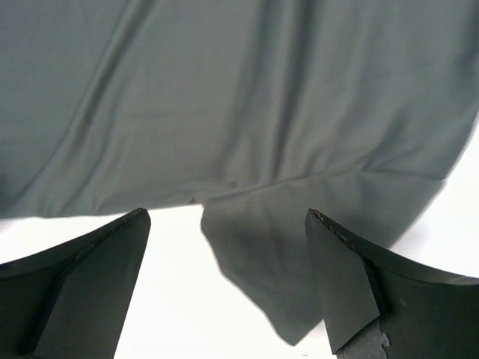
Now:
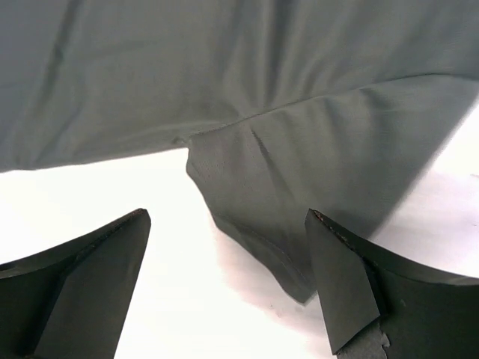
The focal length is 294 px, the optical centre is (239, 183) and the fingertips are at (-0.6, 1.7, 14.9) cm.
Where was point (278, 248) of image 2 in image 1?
[275, 295]
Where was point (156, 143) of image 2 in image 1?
[173, 202]
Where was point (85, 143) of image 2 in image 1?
[108, 198]
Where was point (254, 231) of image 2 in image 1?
[255, 280]
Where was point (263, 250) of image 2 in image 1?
[261, 297]
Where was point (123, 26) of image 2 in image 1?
[149, 99]
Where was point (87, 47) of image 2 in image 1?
[115, 115]
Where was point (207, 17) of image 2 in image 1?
[225, 100]
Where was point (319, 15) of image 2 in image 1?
[321, 109]
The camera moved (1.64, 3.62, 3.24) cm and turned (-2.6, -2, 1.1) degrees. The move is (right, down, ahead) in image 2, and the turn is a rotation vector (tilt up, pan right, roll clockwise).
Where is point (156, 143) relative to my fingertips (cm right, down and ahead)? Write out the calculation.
Match in image 1: (173, 202)
Lens distortion: small
Without the rotation = (173, 202) rotated by (2.6, 2, -1.1) degrees = (184, 190)
Parallax in y = 190 - 143 = 47 px
Pixels from centre = 190 - 183 = 7 px
Depth = (focal length × move down - pixels from centre × move ahead) / parallax = (294 × 3.62 - 7 × 3.24) / 47 = (1064.28 - 22.68) / 47 = 1041.6 / 47 = 22.2 cm
Right of the camera = (x - centre x) × depth / focal length = (156 - 239) × 22.2 / 294 = -6.3 cm
Down from the camera = (y - centre y) × depth / focal length = (143 - 183) × 22.2 / 294 = -3.0 cm
From the fingertips = (right, down, depth) - fingertips = (-6.3, -3.0, 22.2) - (-0.6, 1.7, 14.9) = (-5.7, -4.7, 7.3) cm
Is that point where the fingertips would close? no
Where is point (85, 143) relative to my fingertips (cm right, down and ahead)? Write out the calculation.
Match in image 1: (108, 198)
Lens distortion: small
Without the rotation = (108, 198) rotated by (2.6, 2, -1.1) degrees = (120, 187)
Parallax in y = 187 - 143 = 44 px
Pixels from centre = 187 - 183 = 4 px
Depth = (focal length × move down - pixels from centre × move ahead) / parallax = (294 × 3.62 - 4 × 3.24) / 44 = (1064.28 - 12.96) / 44 = 1051.32 / 44 = 23.9 cm
Right of the camera ≈ -12.7 cm
Down from the camera ≈ -3.3 cm
From the fingertips = (right, down, depth) - fingertips = (-12.7, -3.3, 23.9) - (-0.6, 1.7, 14.9) = (-12.1, -5.0, 9.0) cm
Is that point where the fingertips would close? no
